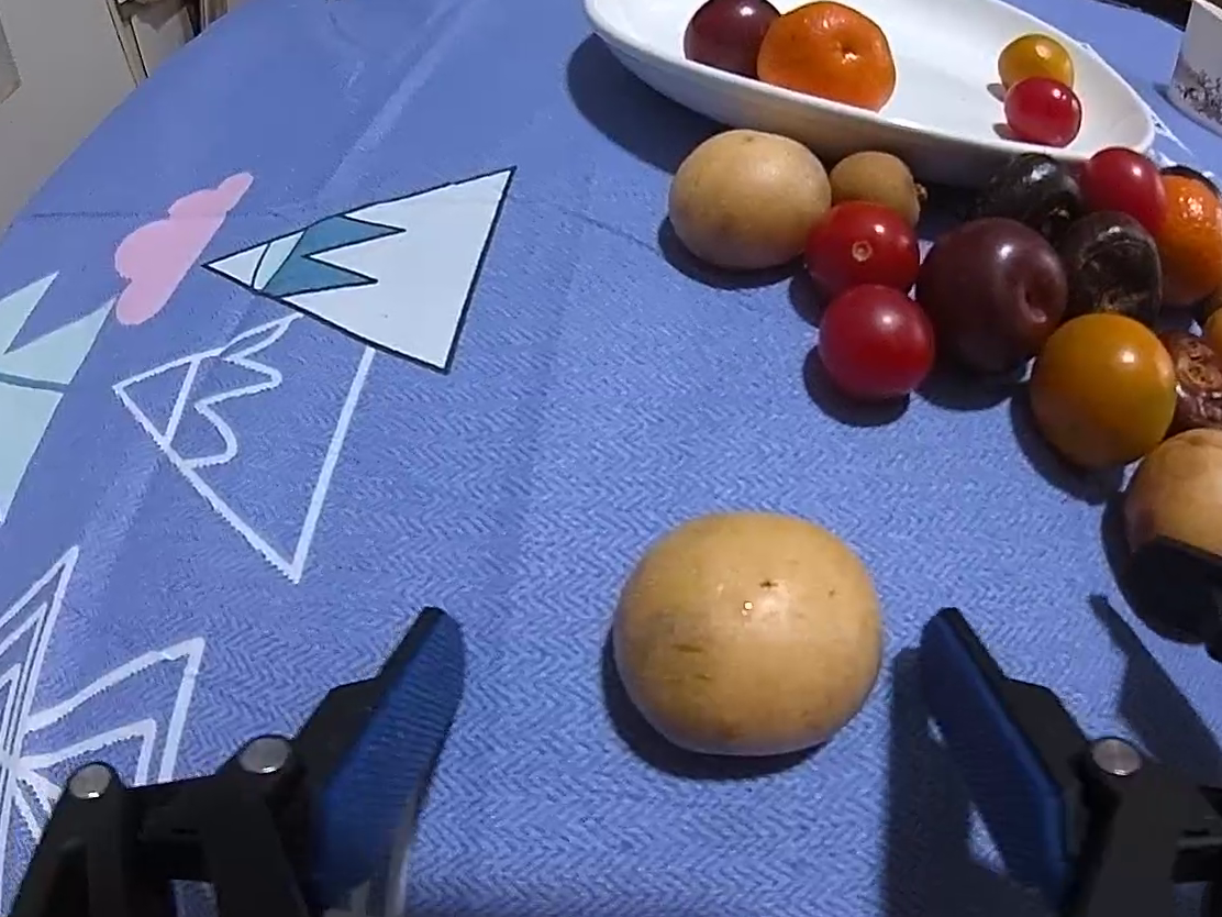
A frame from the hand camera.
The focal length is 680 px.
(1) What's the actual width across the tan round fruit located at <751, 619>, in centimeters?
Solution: 4.2 cm.
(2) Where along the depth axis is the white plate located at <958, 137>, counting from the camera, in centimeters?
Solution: 16.9 cm.
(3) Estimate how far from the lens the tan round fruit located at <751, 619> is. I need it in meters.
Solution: 0.095 m.
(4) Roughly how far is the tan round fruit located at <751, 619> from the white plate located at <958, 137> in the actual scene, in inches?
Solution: 6.0 in.
